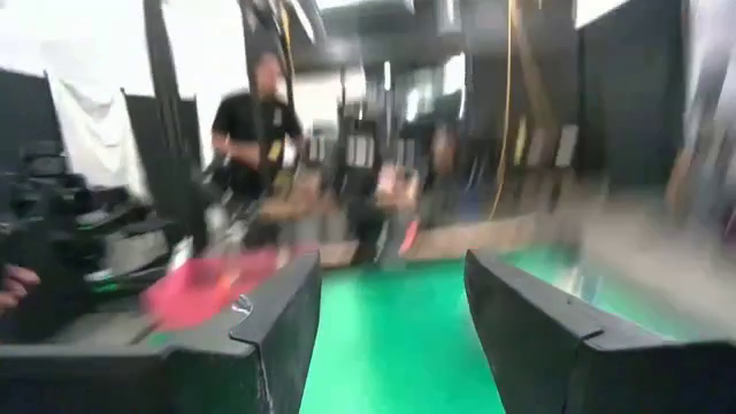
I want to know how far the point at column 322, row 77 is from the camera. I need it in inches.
Maybe 134.9 inches.

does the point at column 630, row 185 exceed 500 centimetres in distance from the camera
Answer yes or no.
no

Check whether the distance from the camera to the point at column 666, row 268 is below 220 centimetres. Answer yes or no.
no

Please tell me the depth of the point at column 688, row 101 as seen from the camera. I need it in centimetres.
Its depth is about 339.1 centimetres.

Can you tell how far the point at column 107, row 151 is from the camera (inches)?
Around 118.3 inches.

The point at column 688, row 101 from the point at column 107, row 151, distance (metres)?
roughly 5.085 metres

